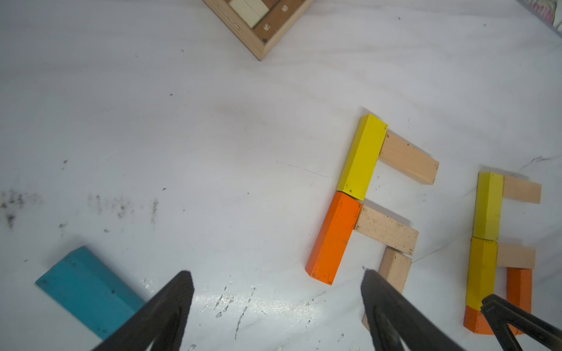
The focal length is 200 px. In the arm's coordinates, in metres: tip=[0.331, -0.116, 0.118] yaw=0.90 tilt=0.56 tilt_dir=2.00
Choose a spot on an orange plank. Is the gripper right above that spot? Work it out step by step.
Orange plank: pixel (334, 239)
Spot straight below the gripper: (249, 227)
Error right in the image ~ 0.089 m
Error up in the image ~ -0.014 m
Image right, in the arm's axes = (cos(yaw), sin(yaw)) = (cos(0.90), sin(0.90)) = (0.622, 0.783)
Image up, in the arm's axes = (-sin(yaw), cos(yaw)) = (-0.783, 0.622)
Move = error right * image right + error up * image up = 0.089 * (0.622, 0.783) + (-0.014) * (-0.783, 0.622) = (0.066, 0.061) m
New position = tip + move = (0.331, -0.116) + (0.066, 0.061) = (0.397, -0.055) m
Distance to move = sqrt(0.066**2 + 0.061**2) = 0.090 m
Lined up (within 0.02 m)? 0.090 >= 0.02, so no
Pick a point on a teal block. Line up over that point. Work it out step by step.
Teal block: pixel (88, 291)
Spot straight below the gripper: (249, 227)
Error right in the image ~ -0.125 m
Error up in the image ~ -0.034 m
Image right, in the arm's axes = (cos(yaw), sin(yaw)) = (cos(0.90), sin(0.90)) = (0.622, 0.783)
Image up, in the arm's axes = (-sin(yaw), cos(yaw)) = (-0.783, 0.622)
Move = error right * image right + error up * image up = -0.125 * (0.622, 0.783) + (-0.034) * (-0.783, 0.622) = (-0.051, -0.119) m
New position = tip + move = (0.331, -0.116) + (-0.051, -0.119) = (0.280, -0.235) m
Distance to move = sqrt((-0.051)**2 + (-0.119)**2) = 0.129 m
Lined up before moving (within 0.02 m)? 0.129 >= 0.02, so no
